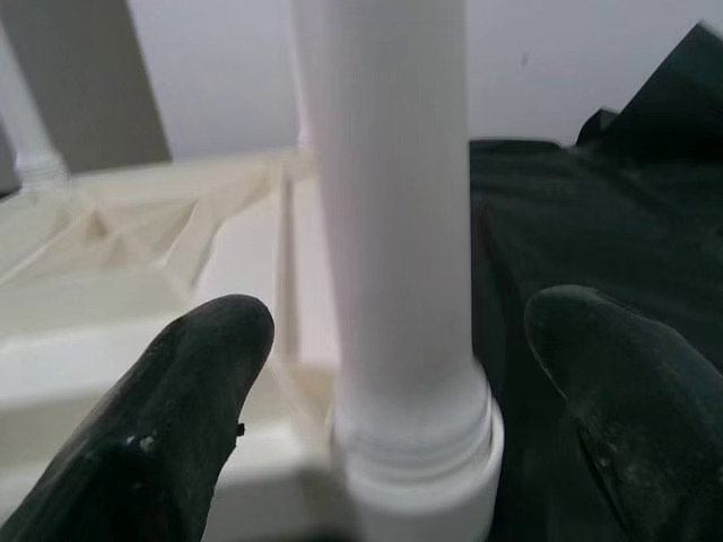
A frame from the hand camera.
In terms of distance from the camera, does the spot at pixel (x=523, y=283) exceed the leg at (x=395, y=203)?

yes

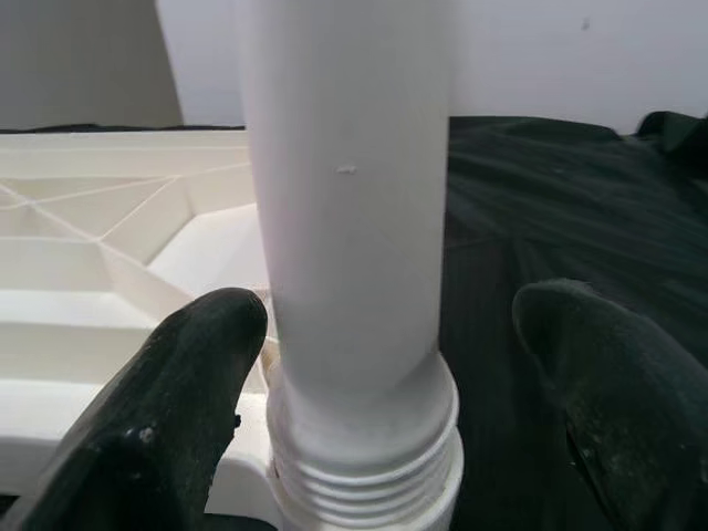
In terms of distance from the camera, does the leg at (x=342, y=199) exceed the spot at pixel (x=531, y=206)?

no

